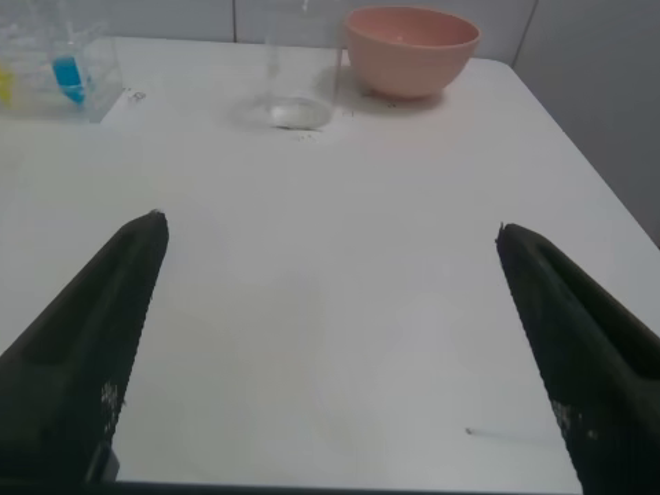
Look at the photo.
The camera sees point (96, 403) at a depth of 0.08 metres.
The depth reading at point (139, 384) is 0.23 metres.
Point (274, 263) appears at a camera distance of 0.31 metres.
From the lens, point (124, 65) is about 0.54 metres away.
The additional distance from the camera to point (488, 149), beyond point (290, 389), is 0.21 metres.
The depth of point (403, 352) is 0.26 metres.
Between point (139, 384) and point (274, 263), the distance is 0.12 metres.
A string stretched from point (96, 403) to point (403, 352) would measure 0.21 metres.
